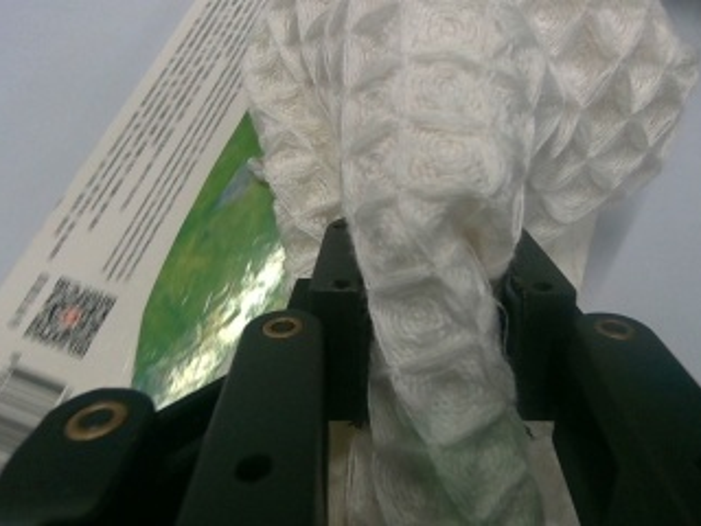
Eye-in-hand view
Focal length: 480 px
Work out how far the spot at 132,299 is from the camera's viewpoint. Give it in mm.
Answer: 114
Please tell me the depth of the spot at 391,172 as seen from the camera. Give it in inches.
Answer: 3.0
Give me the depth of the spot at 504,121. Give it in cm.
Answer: 7.5
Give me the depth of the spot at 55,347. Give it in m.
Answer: 0.110
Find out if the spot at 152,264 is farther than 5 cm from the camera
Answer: yep
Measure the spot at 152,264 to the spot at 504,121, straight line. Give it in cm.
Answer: 8.5
